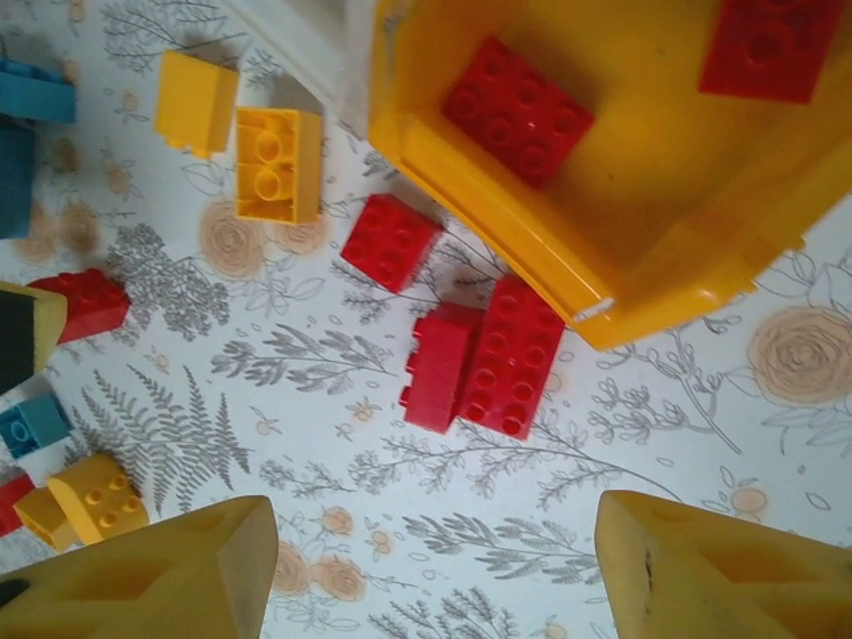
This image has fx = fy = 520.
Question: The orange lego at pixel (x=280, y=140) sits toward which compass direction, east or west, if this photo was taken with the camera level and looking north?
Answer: West.

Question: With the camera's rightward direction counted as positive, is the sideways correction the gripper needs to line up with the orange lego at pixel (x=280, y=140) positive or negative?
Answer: Negative.

